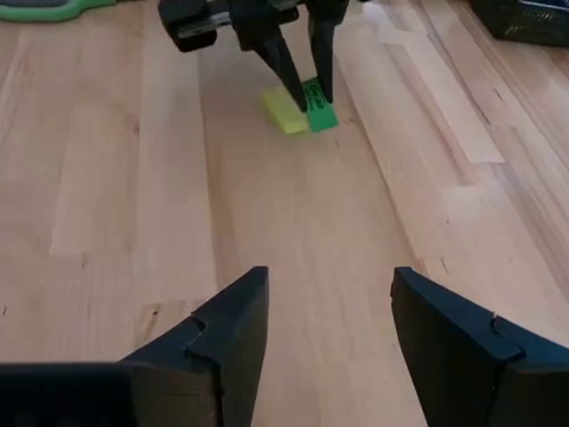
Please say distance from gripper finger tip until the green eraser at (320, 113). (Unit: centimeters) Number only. 19.8
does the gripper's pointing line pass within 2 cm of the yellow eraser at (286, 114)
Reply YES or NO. NO
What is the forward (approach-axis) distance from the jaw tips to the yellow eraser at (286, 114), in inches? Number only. 9.4
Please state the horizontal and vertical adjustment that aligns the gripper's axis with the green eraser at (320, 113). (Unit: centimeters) 0.5 to the right / 2.8 up
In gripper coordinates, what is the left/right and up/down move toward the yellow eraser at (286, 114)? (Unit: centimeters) 2.1 to the left / 2.3 up
